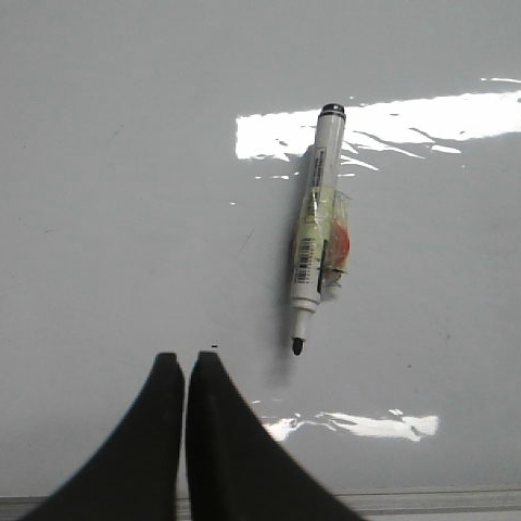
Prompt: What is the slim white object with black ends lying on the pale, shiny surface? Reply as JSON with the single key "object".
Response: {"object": "marker"}

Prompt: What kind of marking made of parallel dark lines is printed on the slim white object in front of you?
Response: It has a barcode printed on its side.

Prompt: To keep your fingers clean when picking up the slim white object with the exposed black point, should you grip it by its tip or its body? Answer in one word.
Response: Body

Prompt: Does the marker near column 316, row 233 appear on the left or right relative to the tool tip?
Response: right

